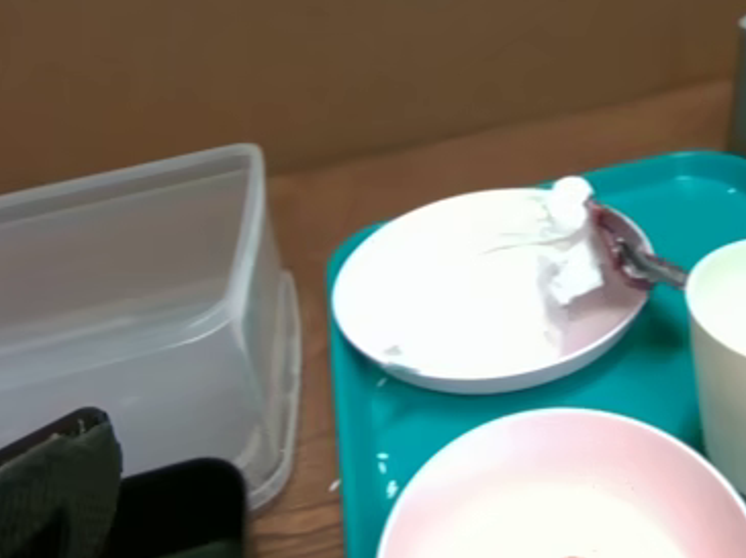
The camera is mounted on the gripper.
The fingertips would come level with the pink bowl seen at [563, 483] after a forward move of 11.4 cm.
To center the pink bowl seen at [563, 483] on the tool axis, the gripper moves 4.9 cm to the right and 13.6 cm down.
